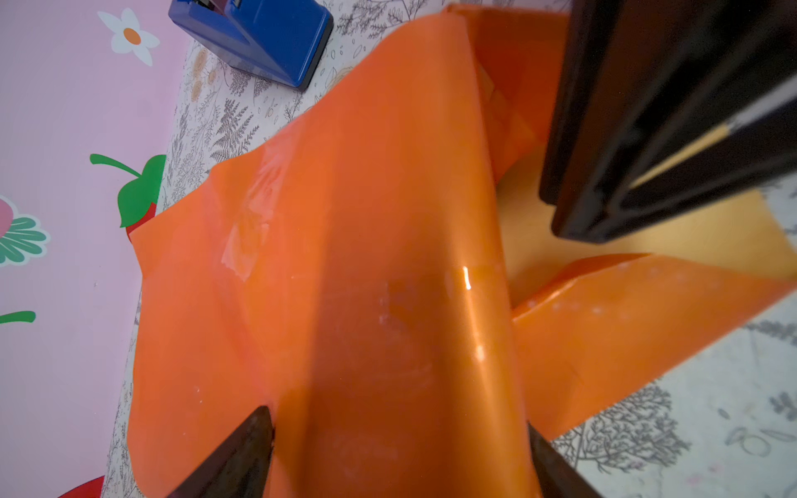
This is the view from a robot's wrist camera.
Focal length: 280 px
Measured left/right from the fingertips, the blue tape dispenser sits 3 in left.
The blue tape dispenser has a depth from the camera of 8 in.
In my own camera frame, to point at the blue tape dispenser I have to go up.
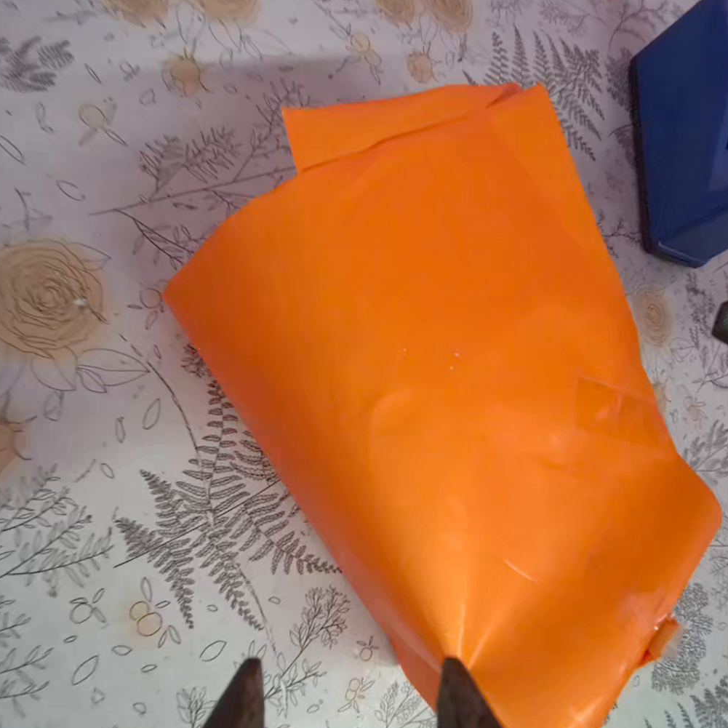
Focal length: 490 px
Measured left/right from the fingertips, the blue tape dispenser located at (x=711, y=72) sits 9 in right.
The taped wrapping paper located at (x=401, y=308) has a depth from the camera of 6 in.
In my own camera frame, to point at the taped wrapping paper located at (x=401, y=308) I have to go up.
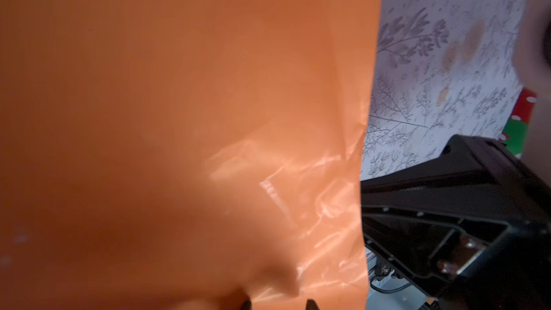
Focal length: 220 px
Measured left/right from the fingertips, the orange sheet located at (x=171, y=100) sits 1 in left.
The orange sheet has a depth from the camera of 2 in.
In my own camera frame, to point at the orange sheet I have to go up.
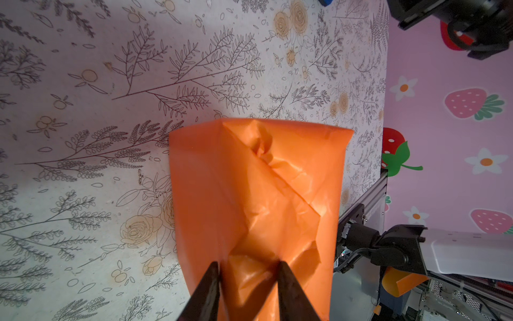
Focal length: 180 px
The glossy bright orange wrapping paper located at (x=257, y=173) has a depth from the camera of 3 in.
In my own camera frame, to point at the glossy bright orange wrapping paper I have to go up.
